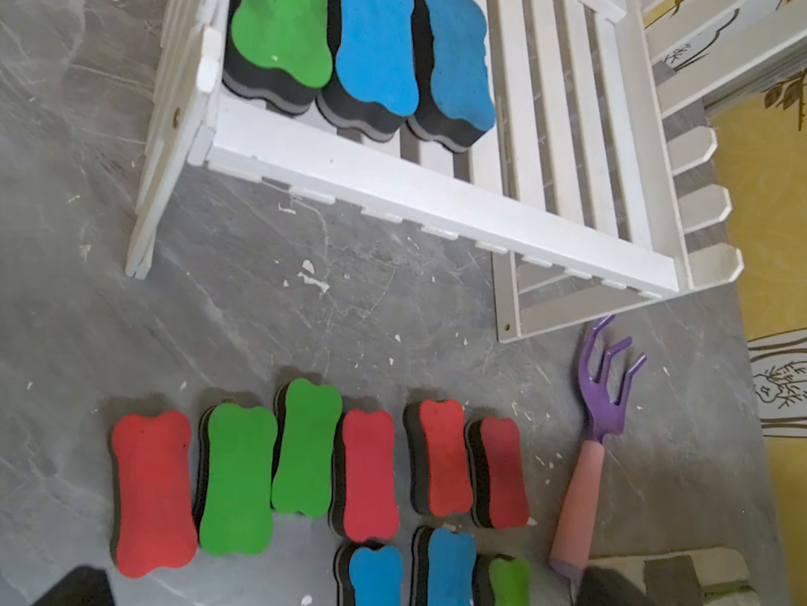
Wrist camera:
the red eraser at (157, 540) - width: 34 millimetres
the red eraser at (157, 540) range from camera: 241 millimetres
